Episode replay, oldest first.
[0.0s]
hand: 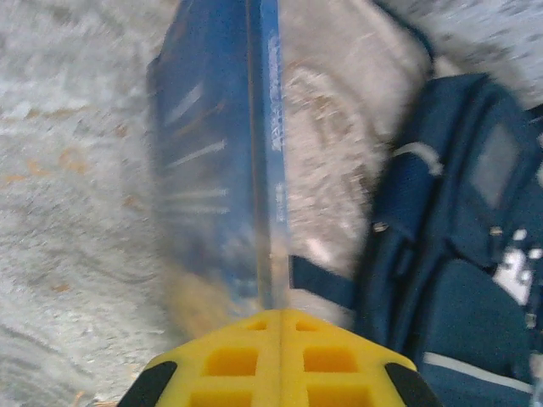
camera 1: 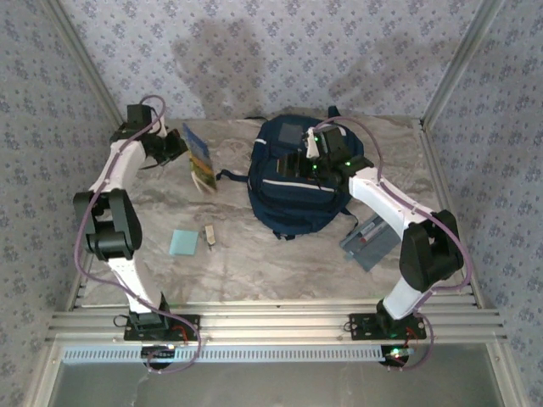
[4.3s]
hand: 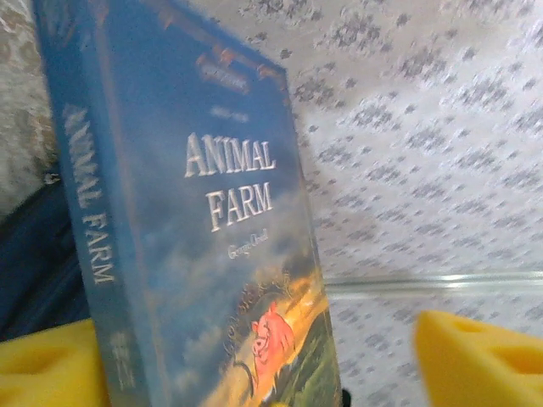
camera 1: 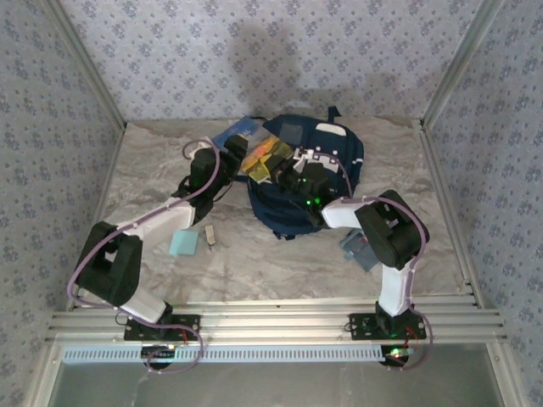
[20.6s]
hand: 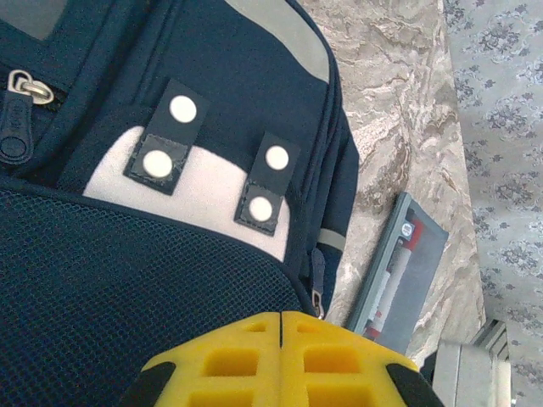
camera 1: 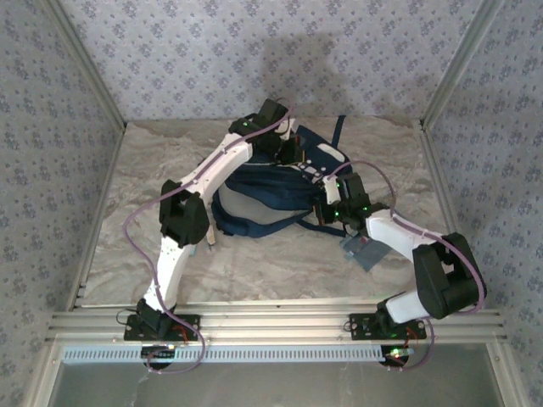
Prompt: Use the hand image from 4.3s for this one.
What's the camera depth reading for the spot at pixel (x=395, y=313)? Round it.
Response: 78 centimetres

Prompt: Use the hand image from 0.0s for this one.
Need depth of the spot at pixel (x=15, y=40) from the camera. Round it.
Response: 18 centimetres

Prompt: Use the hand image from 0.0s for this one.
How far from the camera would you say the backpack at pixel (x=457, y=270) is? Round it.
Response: 33 centimetres

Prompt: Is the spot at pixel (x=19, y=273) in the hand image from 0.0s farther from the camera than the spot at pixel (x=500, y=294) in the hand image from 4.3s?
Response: No

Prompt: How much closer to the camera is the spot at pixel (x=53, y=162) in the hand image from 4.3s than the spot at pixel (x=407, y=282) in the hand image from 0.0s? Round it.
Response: 5 centimetres

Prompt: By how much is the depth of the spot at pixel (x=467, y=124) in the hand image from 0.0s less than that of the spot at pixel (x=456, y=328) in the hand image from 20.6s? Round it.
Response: 18 centimetres

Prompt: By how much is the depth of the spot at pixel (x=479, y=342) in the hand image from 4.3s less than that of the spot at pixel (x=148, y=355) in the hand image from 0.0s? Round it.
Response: 15 centimetres

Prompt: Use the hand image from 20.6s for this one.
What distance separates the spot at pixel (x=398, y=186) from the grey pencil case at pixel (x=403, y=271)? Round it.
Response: 10 centimetres

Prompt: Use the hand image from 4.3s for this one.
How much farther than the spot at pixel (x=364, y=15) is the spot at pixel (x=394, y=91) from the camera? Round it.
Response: 6 centimetres

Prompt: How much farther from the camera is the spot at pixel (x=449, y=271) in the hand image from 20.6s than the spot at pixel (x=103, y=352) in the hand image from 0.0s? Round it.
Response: 29 centimetres

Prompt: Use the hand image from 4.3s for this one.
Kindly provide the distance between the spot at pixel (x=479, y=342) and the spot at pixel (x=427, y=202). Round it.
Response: 55 centimetres

